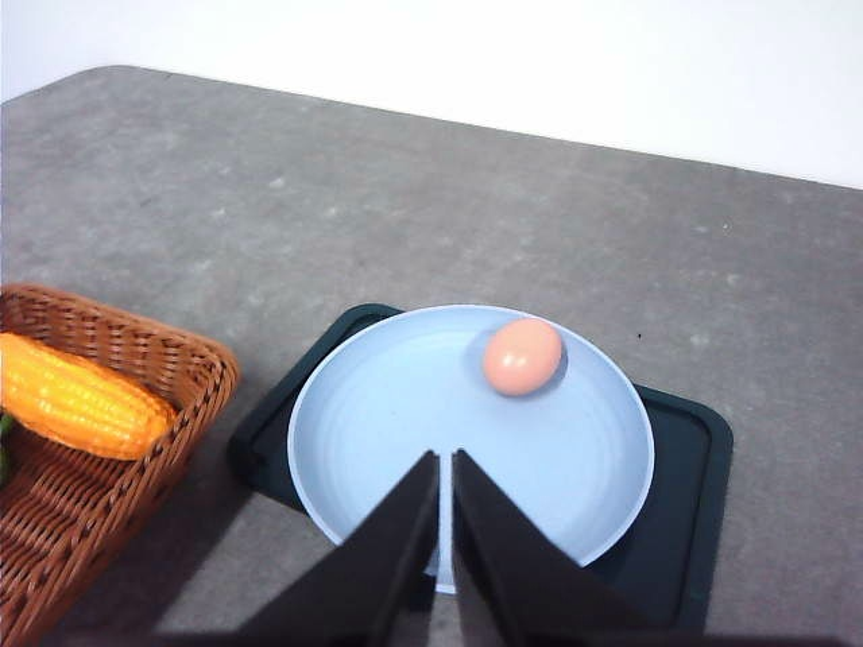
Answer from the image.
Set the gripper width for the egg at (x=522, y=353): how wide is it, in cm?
About 5.3 centimetres across.
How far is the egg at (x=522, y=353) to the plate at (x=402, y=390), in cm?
About 8.0 centimetres apart.
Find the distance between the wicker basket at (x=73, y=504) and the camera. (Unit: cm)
Around 32.5 centimetres.
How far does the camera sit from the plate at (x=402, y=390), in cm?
Close to 38.5 centimetres.
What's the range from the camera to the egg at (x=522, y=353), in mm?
Roughly 363 millimetres.
